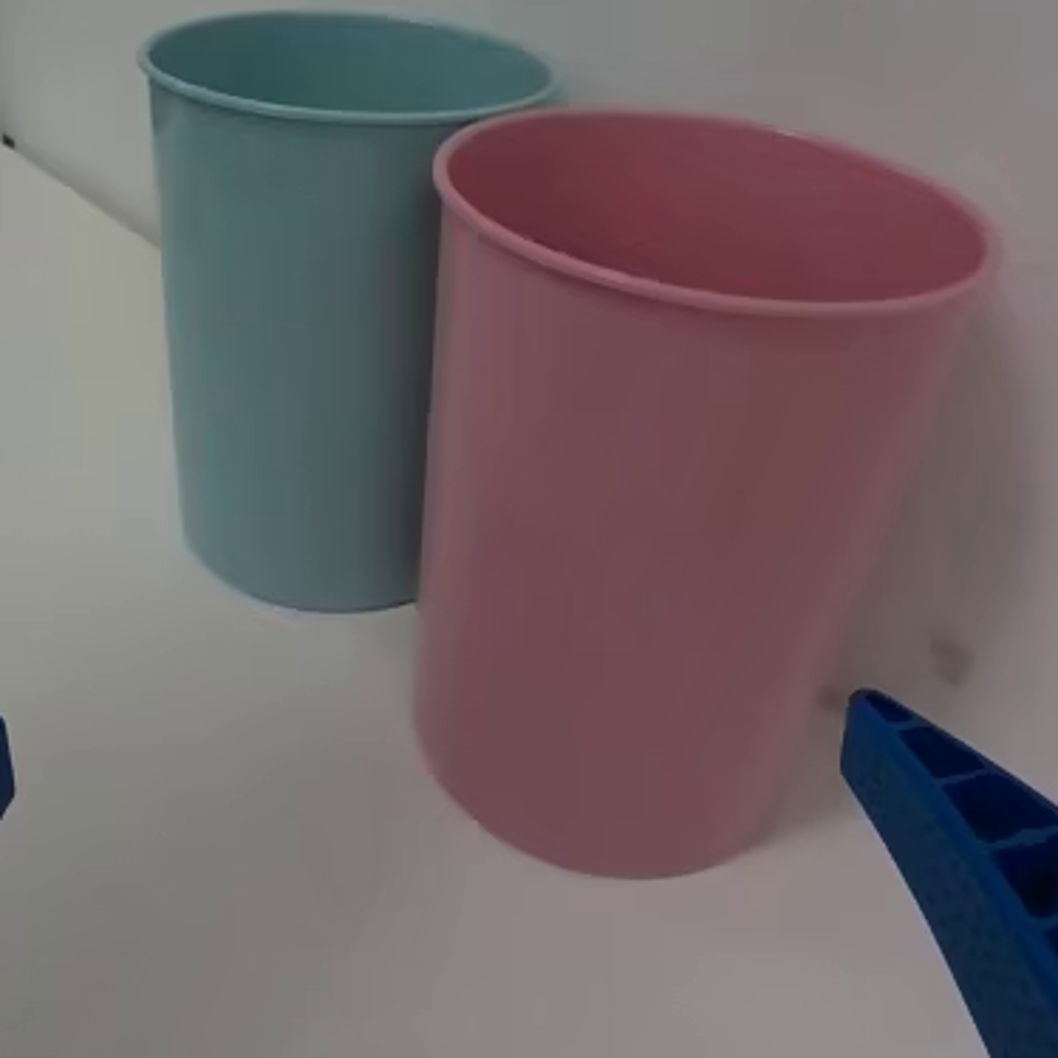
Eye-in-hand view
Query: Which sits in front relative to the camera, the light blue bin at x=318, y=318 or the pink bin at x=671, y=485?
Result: It looks like the pink bin is nearer.
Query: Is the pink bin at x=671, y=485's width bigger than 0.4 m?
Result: No.
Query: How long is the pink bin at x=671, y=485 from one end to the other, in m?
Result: 0.264 m, roughly.
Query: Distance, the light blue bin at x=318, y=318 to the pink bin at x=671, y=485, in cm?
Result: Just about 16.2 cm.
